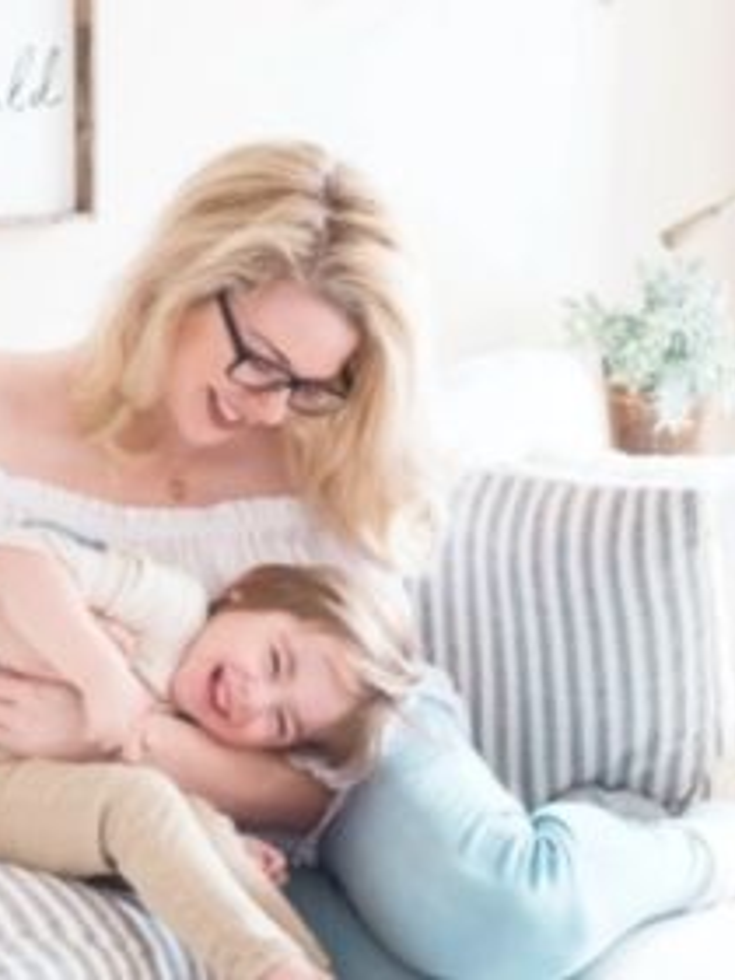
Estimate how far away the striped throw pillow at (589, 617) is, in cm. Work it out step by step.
Edges: (540, 470), (540, 802)
Real size ≈ 30.8 cm
Size in the image = 802 - 470 = 332 px
Focal length ≈ 2830 px
Depth = focal length · real size / size in the image = 2830 · 30.8 / 332 = 262.5 cm
